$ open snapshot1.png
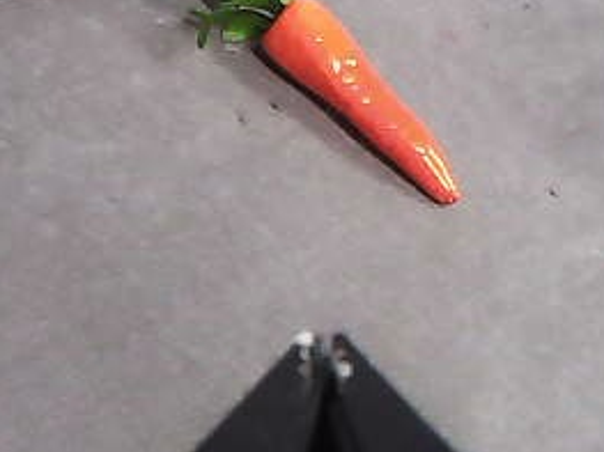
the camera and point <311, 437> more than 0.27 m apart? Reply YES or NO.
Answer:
NO
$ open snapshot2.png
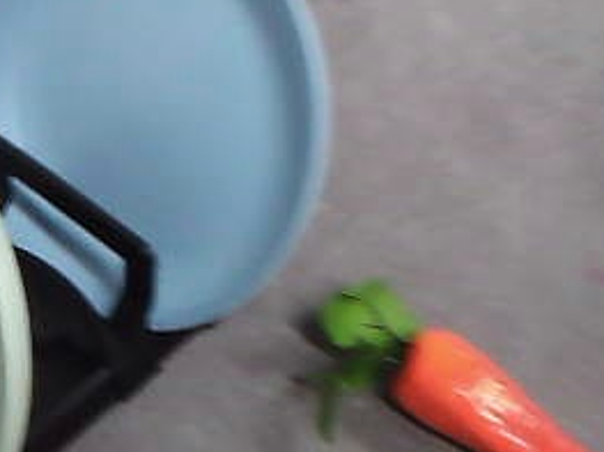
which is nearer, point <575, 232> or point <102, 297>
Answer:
point <102, 297>
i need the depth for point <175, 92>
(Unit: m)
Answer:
0.466 m
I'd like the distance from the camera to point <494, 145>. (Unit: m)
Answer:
0.620 m
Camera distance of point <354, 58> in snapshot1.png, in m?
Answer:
0.556 m
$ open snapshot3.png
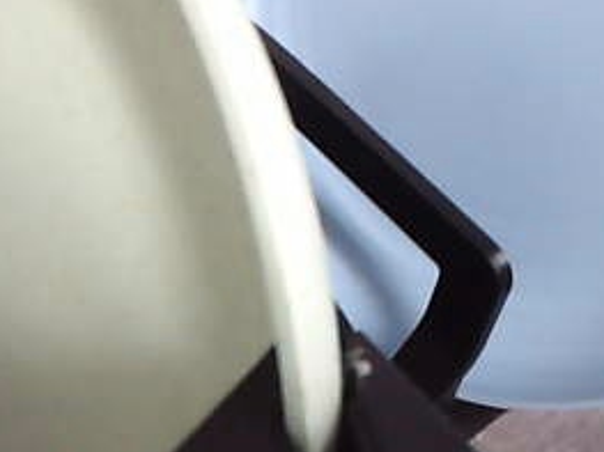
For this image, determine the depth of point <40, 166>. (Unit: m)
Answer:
0.158 m
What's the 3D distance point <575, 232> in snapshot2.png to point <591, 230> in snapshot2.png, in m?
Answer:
0.010 m
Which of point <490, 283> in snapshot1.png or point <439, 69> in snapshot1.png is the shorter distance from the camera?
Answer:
point <490, 283> in snapshot1.png
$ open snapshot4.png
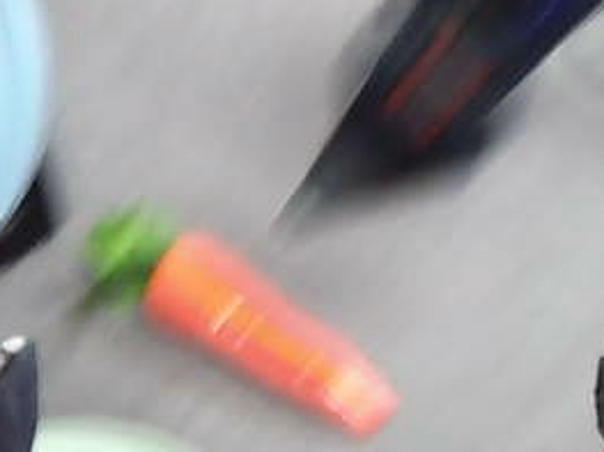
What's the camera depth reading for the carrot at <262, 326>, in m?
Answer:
0.529 m
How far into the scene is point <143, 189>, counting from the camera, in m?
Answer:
0.629 m
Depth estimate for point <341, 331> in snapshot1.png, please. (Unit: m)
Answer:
0.472 m
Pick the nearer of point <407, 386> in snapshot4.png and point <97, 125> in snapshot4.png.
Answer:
point <407, 386> in snapshot4.png
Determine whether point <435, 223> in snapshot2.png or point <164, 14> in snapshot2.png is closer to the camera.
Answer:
point <164, 14> in snapshot2.png
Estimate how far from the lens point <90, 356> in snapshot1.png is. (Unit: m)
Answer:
0.419 m
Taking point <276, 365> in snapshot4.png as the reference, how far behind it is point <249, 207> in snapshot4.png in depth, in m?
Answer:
0.101 m
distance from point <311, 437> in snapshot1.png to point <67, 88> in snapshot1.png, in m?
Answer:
0.430 m
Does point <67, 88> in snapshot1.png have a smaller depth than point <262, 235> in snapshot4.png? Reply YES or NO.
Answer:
YES
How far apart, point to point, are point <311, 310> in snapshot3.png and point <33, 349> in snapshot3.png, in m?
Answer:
0.077 m
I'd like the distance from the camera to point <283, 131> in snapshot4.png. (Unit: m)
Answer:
0.662 m
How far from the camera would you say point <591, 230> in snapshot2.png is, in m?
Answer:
0.581 m
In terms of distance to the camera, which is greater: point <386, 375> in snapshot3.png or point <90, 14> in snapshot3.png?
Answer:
point <90, 14> in snapshot3.png
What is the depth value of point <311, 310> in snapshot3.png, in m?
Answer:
0.103 m
